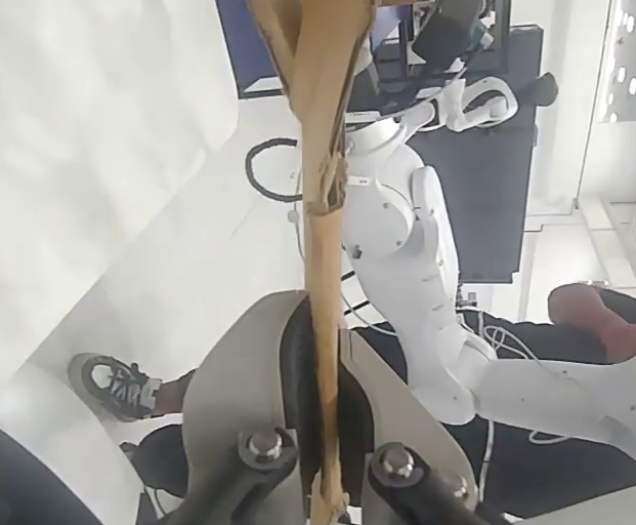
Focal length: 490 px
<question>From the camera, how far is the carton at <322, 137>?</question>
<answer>The depth is 105 mm.</answer>
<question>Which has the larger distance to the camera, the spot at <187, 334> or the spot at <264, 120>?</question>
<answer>The spot at <264, 120> lies farther out.</answer>
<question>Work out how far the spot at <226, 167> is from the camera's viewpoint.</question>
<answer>The depth is 2085 mm.</answer>
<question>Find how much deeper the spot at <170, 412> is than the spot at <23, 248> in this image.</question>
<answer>It's 1006 mm deeper.</answer>
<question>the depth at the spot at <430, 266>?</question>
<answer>I'd say 520 mm.</answer>
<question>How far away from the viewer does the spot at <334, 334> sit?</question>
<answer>114 mm or so.</answer>
